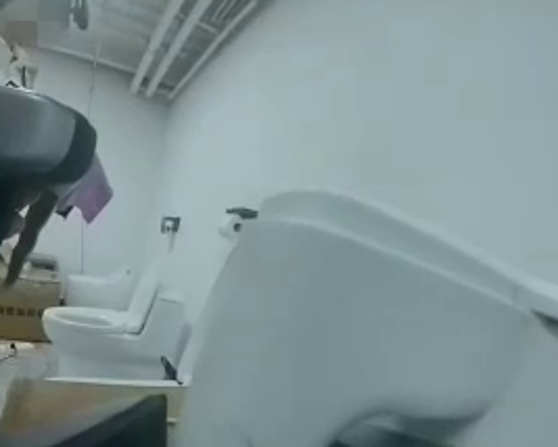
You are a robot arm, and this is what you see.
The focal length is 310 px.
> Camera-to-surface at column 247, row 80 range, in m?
Roughly 1.81 m.
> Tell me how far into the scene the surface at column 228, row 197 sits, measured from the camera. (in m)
Roughly 1.71 m.
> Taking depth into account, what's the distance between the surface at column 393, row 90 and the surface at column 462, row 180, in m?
Roughly 0.38 m.
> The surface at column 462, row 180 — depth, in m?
Roughly 0.71 m.
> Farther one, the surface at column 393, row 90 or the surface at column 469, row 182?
The surface at column 393, row 90.
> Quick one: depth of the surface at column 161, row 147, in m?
Roughly 3.18 m.
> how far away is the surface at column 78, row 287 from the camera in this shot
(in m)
Roughly 2.05 m.
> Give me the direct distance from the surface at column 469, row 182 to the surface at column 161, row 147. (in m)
Roughly 3.09 m.
